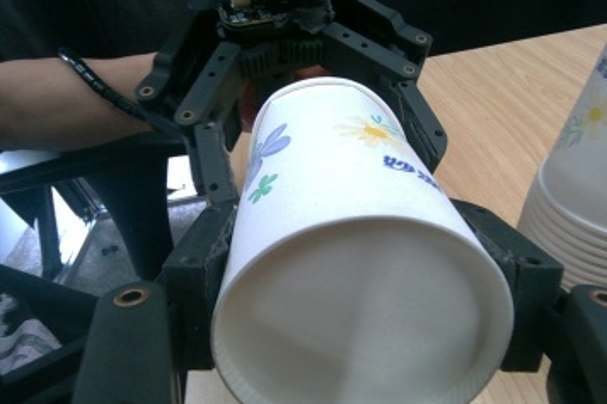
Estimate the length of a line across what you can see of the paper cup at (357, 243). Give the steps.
Physical size ≈ 4.4 cm
Opposite edges: (232, 243), (478, 243)
Apparent size = 478 − 232 = 246 px
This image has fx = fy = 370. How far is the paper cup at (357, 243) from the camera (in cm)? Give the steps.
Distance from the camera = focal length × physical size / apparent size = 370 × 4.4 / 246 = 6.6 cm
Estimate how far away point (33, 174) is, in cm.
40.9
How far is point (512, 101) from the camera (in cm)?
41.8
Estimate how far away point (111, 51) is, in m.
1.177
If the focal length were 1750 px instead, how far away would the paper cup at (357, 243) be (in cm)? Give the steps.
Distance from the camera = focal length × physical size / apparent size = 1750 × 4.4 / 246 = 31.3 cm
